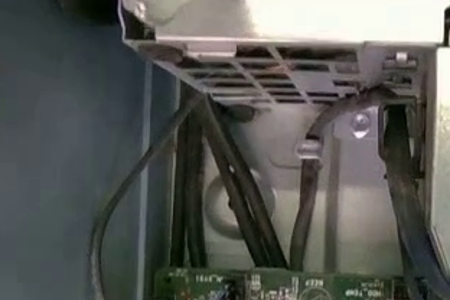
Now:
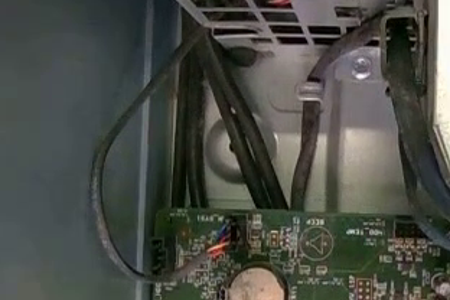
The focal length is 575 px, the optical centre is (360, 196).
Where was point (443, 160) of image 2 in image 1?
[441, 260]
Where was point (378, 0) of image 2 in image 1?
[376, 77]
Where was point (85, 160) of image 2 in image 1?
[84, 236]
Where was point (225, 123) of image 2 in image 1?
[224, 181]
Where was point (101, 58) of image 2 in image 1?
[99, 131]
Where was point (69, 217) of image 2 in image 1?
[68, 296]
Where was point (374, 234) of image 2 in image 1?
[372, 295]
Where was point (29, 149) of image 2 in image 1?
[27, 239]
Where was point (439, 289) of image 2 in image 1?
out of view
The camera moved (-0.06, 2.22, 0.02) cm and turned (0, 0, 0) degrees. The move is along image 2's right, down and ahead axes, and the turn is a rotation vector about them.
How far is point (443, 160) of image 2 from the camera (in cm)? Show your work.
Same point in image 1: (441, 260)
Lens distortion: small
Without the rotation = (441, 260) rotated by (0, 0, 0) degrees = (441, 260)
Parallax in y = 260 - 160 = 100 px
Pixels from centre = 260 - 196 = 64 px
Depth = (focal length × move down - pixels from centre × move ahead) / parallax = (575 × 2.22 - 64 × 0.02) / 100 = (1276.5 - 1.28) / 100 = 1275.22 / 100 = 12.8 cm
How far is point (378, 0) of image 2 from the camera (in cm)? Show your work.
Same point in image 1: (376, 77)
Lens distortion: small
Without the rotation = (376, 77) rotated by (0, 0, 0) degrees = (376, 77)
Parallax in y = 77 - 0 = 77 px
Pixels from centre = 77 - 196 = -119 px
Depth = (focal length × move down - pixels from centre × move ahead) / parallax = (575 × 2.22 - (-119) × 0.02) / 77 = (1276.5 - (-2.38)) / 77 = 1278.88 / 77 = 16.6 cm
